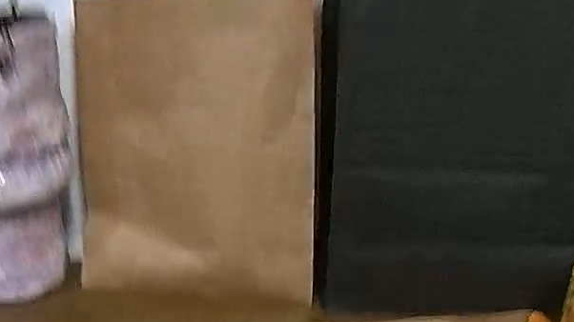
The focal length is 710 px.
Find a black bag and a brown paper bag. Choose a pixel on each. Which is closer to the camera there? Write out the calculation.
Black bag: pixel (475, 57), depth: about 50.6 cm
Brown paper bag: pixel (194, 88), depth: about 57.9 cm
Depths: 50.6 < 57.9
Closer: black bag
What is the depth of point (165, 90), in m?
0.59
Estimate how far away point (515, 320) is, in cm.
45.7
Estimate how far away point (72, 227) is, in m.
0.68
